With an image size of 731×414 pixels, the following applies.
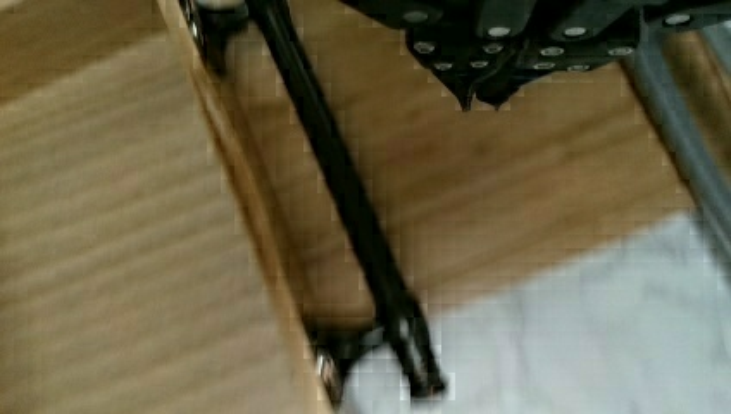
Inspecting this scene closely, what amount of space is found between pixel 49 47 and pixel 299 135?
0.20 metres

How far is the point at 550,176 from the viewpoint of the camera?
39.3 centimetres

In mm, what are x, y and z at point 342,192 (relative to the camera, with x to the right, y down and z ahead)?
(-20, -6, 339)

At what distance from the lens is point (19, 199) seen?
422 mm

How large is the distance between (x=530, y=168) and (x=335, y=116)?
154 millimetres

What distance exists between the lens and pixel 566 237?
382 millimetres

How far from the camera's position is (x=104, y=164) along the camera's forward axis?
42.2cm

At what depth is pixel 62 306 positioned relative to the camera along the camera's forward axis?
0.40 meters

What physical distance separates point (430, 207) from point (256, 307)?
0.15m

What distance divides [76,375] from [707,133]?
48.5 centimetres

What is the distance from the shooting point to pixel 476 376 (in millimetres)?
366

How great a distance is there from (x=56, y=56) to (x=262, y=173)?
19.2cm

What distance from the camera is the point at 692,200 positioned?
1.249ft

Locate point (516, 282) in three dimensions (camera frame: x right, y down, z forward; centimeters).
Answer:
(10.1, 5.7, 37.8)

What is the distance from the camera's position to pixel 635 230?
1.246ft

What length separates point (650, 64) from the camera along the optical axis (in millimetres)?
401

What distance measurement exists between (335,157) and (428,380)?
0.15m

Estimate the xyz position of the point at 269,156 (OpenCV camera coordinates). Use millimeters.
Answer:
(-81, -35, 413)
